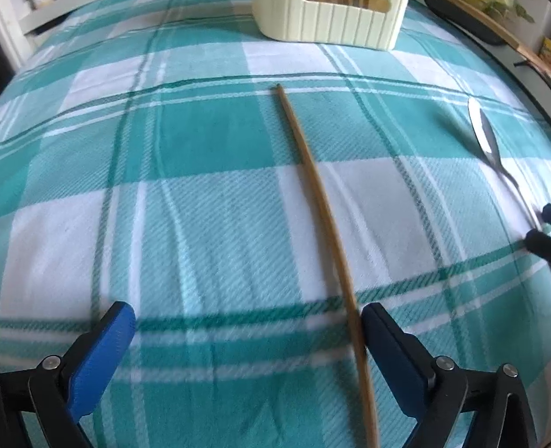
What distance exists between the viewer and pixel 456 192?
0.511 ft

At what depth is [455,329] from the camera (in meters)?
0.112

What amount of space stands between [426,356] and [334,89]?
19.3 centimetres

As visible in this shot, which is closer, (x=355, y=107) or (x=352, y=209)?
(x=352, y=209)

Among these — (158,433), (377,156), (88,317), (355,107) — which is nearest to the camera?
(158,433)

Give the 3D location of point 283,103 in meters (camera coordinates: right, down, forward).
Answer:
(0.007, -0.085, 0.178)

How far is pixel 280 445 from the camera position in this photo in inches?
3.31

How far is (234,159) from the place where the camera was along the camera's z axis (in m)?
0.151

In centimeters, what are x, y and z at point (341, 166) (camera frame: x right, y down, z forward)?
(3.9, -3.3, 15.5)

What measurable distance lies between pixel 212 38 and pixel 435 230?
26.8cm

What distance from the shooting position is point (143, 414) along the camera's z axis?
84mm

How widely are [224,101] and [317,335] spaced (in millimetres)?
160

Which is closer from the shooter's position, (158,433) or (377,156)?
(158,433)

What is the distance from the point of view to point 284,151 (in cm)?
15.6

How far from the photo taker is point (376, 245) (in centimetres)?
13.2

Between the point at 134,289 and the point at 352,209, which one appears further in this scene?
the point at 352,209

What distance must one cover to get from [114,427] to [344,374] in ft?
0.344

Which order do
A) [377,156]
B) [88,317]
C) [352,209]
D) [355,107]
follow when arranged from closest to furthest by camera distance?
1. [88,317]
2. [352,209]
3. [377,156]
4. [355,107]

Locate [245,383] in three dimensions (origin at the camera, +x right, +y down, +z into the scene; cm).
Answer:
(-1.1, 6.5, 9.7)

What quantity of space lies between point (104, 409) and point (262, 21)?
33.9 centimetres

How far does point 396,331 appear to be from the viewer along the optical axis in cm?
8.6

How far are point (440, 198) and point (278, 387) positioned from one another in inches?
5.60

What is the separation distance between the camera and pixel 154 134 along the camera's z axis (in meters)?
0.157
